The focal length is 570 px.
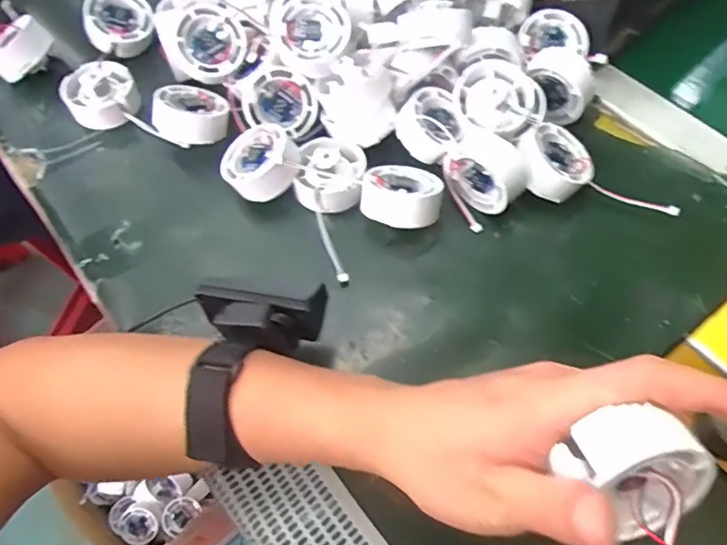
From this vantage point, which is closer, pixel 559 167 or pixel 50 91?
pixel 559 167

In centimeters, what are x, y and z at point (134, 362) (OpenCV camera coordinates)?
(-12.2, 4.8, 30.3)

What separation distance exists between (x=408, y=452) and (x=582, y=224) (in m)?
0.242

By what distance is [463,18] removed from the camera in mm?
408

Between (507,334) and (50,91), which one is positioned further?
(50,91)

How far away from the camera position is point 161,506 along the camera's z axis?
834mm

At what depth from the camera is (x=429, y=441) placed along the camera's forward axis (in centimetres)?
23.8

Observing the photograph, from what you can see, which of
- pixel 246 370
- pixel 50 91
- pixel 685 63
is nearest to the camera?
pixel 246 370

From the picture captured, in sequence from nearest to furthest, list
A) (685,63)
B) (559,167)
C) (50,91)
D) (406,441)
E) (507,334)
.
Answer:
(406,441) < (507,334) < (559,167) < (50,91) < (685,63)

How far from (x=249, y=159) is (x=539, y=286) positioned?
22.5cm

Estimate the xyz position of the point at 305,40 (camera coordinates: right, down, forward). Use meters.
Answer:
(-0.043, -0.171, 0.419)

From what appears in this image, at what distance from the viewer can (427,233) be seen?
1.334 ft

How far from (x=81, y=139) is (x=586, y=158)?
1.330ft

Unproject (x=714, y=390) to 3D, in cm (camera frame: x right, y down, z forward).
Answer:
(12.6, 4.2, 20.3)

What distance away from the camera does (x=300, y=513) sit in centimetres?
31.0

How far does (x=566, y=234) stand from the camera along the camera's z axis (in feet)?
1.324

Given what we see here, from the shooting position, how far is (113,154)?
1.564 feet

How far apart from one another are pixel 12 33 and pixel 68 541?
0.866 meters

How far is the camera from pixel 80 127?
49.2 centimetres

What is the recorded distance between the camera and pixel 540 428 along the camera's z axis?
21.9cm

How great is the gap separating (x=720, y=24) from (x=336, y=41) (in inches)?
18.20

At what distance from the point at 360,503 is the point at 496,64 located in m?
0.315

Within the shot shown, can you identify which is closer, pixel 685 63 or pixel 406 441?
pixel 406 441
